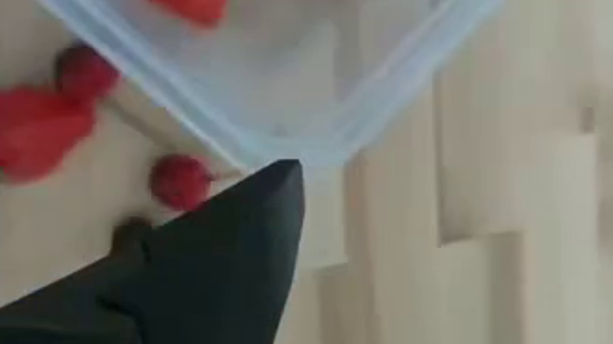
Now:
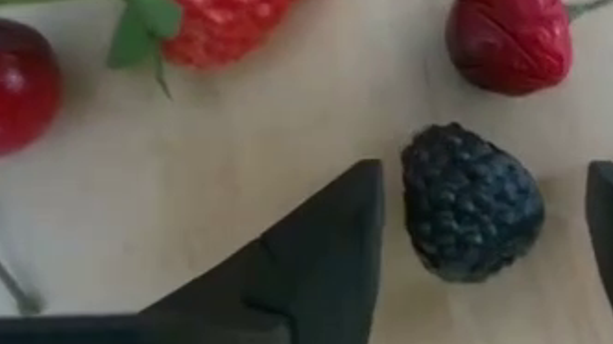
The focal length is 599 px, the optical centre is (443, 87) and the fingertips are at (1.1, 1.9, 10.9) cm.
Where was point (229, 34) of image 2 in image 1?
[30, 161]
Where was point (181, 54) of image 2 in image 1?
[3, 171]
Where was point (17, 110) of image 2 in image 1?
out of view
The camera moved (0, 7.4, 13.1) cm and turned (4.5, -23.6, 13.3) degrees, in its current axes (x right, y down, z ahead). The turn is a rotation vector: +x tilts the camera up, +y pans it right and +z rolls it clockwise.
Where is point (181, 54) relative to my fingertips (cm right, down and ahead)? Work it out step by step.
Same point in image 1: (3, 171)
Lens distortion: small
Without the rotation = (3, 171) rotated by (-4.5, 23.6, -13.3) degrees = (332, 260)
Parallax in y = 260 − 54 = 206 px
Pixels from centre = 260 − 87 = 173 px
Depth = (focal length × move down − pixels from centre × move ahead) ÷ parallax = (599 × 7.4 − 173 × 13.1) ÷ 206 = (4432.6 − 2266.3) ÷ 206 = 2166.3 ÷ 206 = 10.5 cm
Right of the camera = (x − centre x) × depth ÷ focal length = (181 − 443) × 10.5 ÷ 599 = -4.6 cm
Down from the camera = (y − centre y) × depth ÷ focal length = (54 − 87) × 10.5 ÷ 599 = -0.6 cm
Offset = (right, down, depth) − fingertips = (-4.6, -0.6, 10.5) − (1.1, 1.9, 10.9) = (-5.7, -2.5, -0.4) cm
Would the fingertips close on that exact spot? no
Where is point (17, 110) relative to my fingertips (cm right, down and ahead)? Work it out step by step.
Same point in image 1: out of view, so can't triangulate
Depth ≈ 9.9 cm
Right of the camera = (x − centre x) × depth ÷ focal length = (17 − 443) × 9.9 ÷ 599 = -7.0 cm
Down from the camera = (y − centre y) × depth ÷ focal length = (110 − 87) × 9.9 ÷ 599 = 0.4 cm
Offset = (right, down, depth) − fingertips = (-7.0, 0.4, 9.9) − (1.1, 1.9, 10.9) = (-8.1, -1.5, -1.0) cm
Would the fingertips close on that exact spot? no
